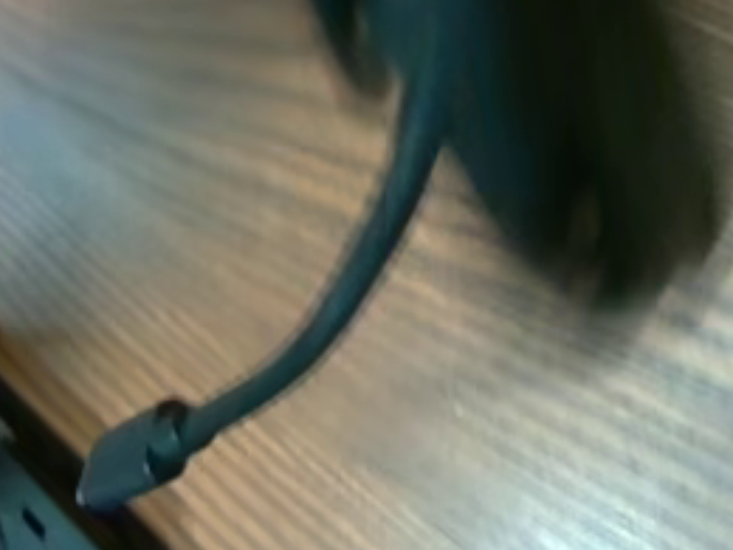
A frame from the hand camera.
Between the spot at pixel (x=613, y=545) and the spot at pixel (x=128, y=150), which is at greater depth? Answer in a sentence.
When the spot at pixel (x=613, y=545) and the spot at pixel (x=128, y=150) are compared by camera distance, the farther is the spot at pixel (x=128, y=150).
distance from camera to the spot at pixel (x=539, y=455), in centimeters? Answer in a sentence.
From the viewpoint of this photo, the spot at pixel (x=539, y=455) is 26.2 centimeters away.
What is the depth value of the spot at pixel (x=480, y=156), in centimeters? Answer in a sentence.
The range from the camera to the spot at pixel (x=480, y=156) is 25.7 centimeters.
How far does the camera sit from the spot at pixel (x=207, y=294), in centimeters? Answer in a sentence.
Along the camera's viewing axis, the spot at pixel (x=207, y=294) is 33.8 centimeters out.
What's the distance between the spot at pixel (x=207, y=294) and the spot at pixel (x=128, y=150), in centimeters? Answer in a sentence.
As the crow flies, the spot at pixel (x=207, y=294) to the spot at pixel (x=128, y=150) is 6.7 centimeters.
Q: distance between the spot at pixel (x=613, y=545) and the spot at pixel (x=511, y=486), in centimeters? Answer in a sentence.
The spot at pixel (x=511, y=486) lies at a distance from the spot at pixel (x=613, y=545) of about 3.4 centimeters.
Estimate how far from the lens the spot at pixel (x=325, y=12) is. (Unit: centimeters) Answer in a sentence.
The distance between the lens and the spot at pixel (x=325, y=12) is 29.9 centimeters.
Please tell me the depth of the spot at pixel (x=511, y=486) as seen from the camera. (Unit: centimeters) Answer in a sentence.
The depth of the spot at pixel (x=511, y=486) is 26.8 centimeters.
